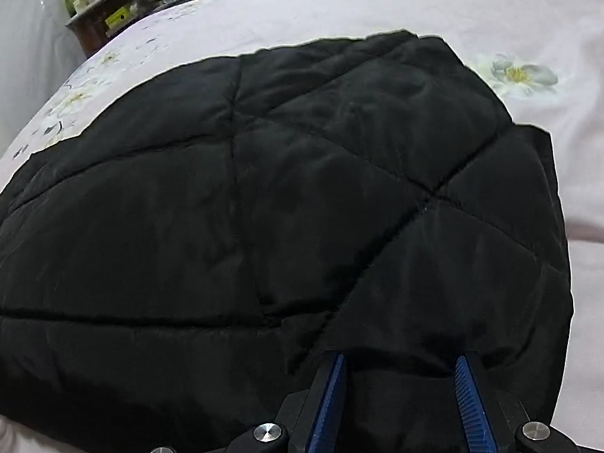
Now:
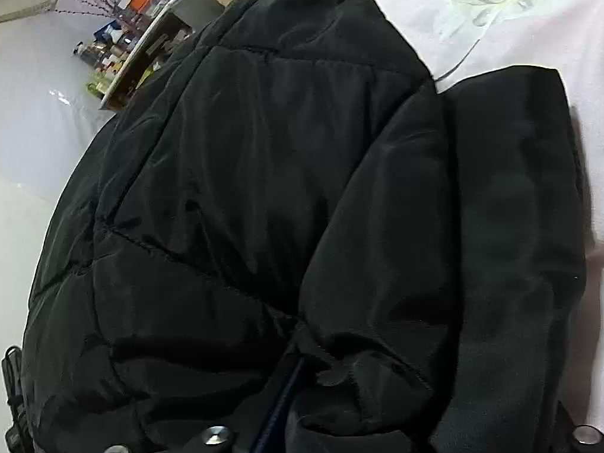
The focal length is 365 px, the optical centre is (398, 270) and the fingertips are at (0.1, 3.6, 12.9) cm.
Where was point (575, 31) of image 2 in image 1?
[556, 120]
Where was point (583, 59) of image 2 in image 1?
[559, 137]
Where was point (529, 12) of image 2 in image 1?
[529, 98]
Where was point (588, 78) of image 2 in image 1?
[560, 147]
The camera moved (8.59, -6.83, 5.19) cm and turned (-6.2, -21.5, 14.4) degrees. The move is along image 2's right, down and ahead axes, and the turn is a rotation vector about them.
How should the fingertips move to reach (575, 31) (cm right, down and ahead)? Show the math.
Match in image 1: (556, 120)
Lens distortion: large, but it mostly cancels out here
Corrected for the turn = (556, 120) rotated by (6.2, 21.5, -14.4) degrees = (709, -48)
Parallax in x = 709 − 575 = 134 px
Pixels from centre = 709 − 398 = 311 px
Depth = (focal length × move right − pixels from centre × move ahead) ÷ parallax = (365 × 8.59 − 311 × 5.19) ÷ 134 = (3135.35 − 1614.09) ÷ 134 = 1521.26 ÷ 134 = 11.4 cm
Right of the camera ≈ 7.4 cm
Down from the camera ≈ -10.0 cm
From the fingertips = (right, down, depth) − fingertips = (7.4, -10.0, 11.4) − (0.1, 3.6, 12.9) = (7.3, -13.6, -1.5) cm
Between the fingers? no
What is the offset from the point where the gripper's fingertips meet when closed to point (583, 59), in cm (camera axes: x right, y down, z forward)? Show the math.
Match in image 1: (559, 137)
Lens distortion: large, but it mostly cancels out here
Corrected for the turn = (559, 137) rotated by (6.2, 21.5, -14.4) degrees = (719, -26)
Parallax in x = 719 − 583 = 136 px
Pixels from centre = 719 − 398 = 321 px
Depth = (focal length × move right − pixels from centre × move ahead) ÷ parallax = (365 × 8.59 − 321 × 5.19) ÷ 136 = (3135.35 − 1665.99) ÷ 136 = 1469.36 ÷ 136 = 10.8 cm
Right of the camera ≈ 7.0 cm
Down from the camera ≈ -8.0 cm
From the fingertips = (right, down, depth) − fingertips = (7.0, -8.0, 10.8) − (0.1, 3.6, 12.9) = (6.9, -11.6, -2.1) cm
Between the fingers? no
